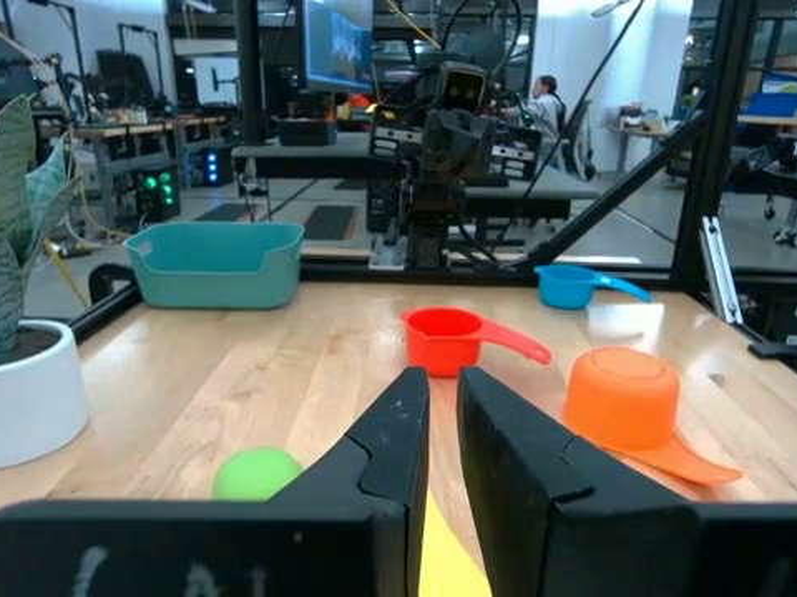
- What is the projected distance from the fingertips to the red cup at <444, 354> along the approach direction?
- 34.9 cm
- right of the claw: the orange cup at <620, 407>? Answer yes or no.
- yes
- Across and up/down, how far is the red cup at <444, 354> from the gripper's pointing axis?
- 3.4 cm to the right, 15.5 cm down
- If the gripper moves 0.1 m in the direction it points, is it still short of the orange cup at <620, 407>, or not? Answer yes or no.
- yes
